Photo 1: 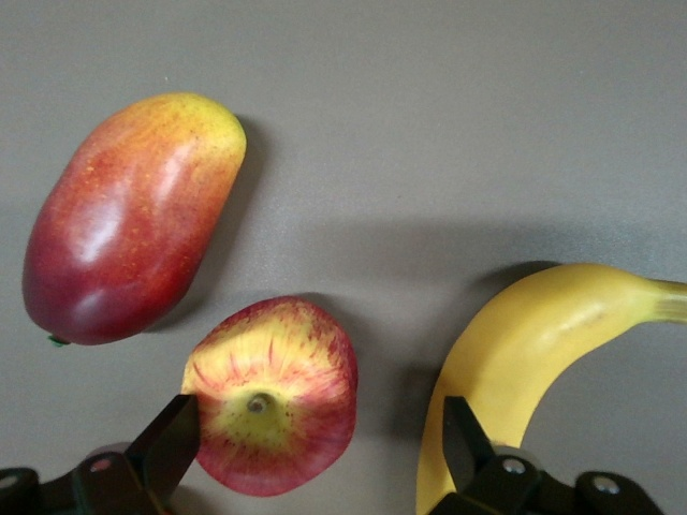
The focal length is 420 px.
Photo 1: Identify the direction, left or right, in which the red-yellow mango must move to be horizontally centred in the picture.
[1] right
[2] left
1
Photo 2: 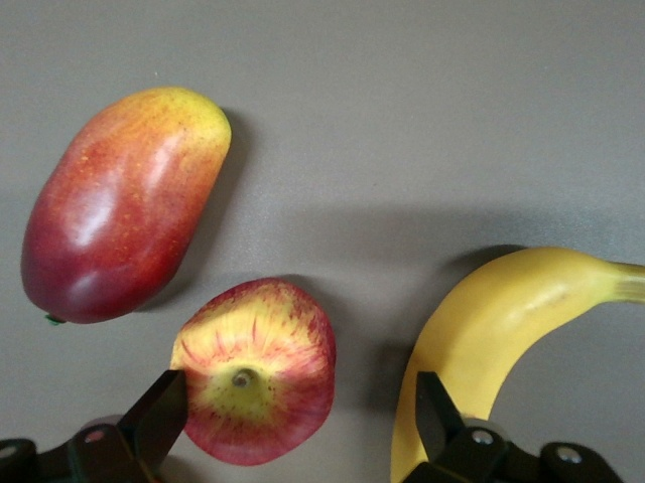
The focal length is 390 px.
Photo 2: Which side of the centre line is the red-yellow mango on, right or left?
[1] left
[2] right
1
